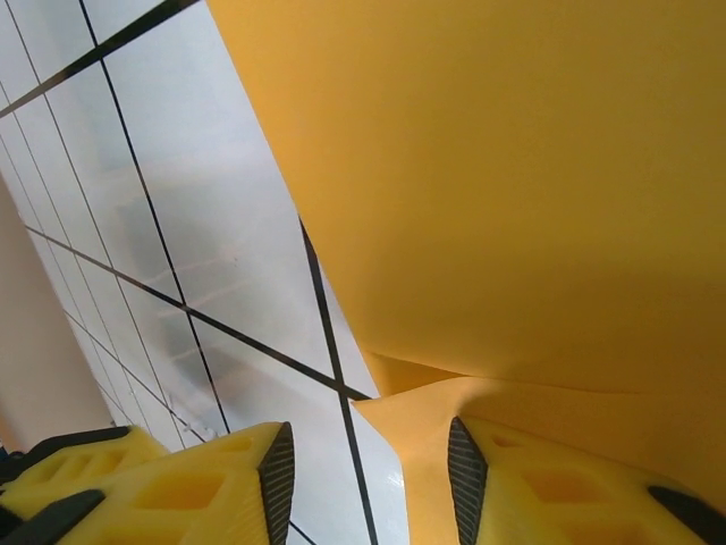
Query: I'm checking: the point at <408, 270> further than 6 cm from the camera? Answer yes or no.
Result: yes
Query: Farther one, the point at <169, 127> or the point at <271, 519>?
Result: point at <169, 127>
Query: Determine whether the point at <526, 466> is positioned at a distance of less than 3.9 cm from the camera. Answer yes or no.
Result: no
